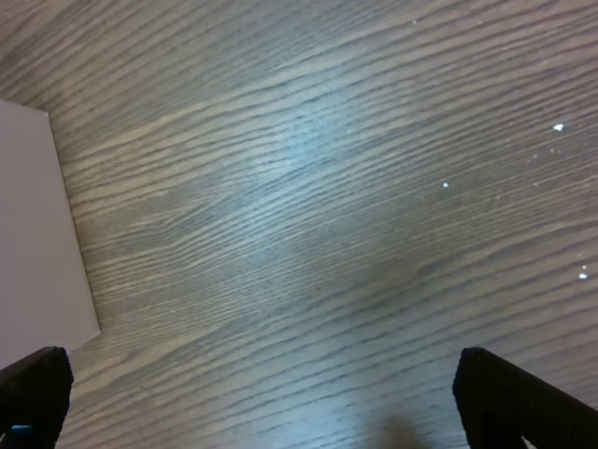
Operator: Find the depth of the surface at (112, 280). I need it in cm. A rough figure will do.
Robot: 31 cm
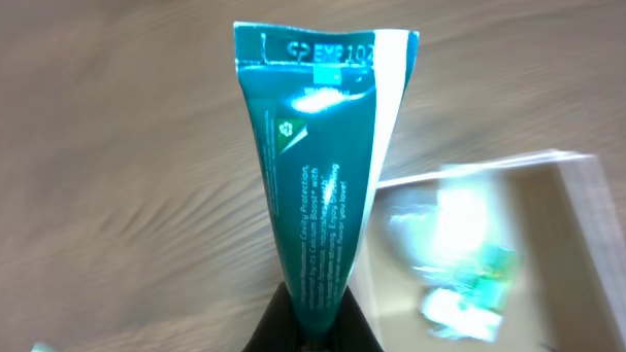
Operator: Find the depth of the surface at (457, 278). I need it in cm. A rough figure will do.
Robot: 33 cm
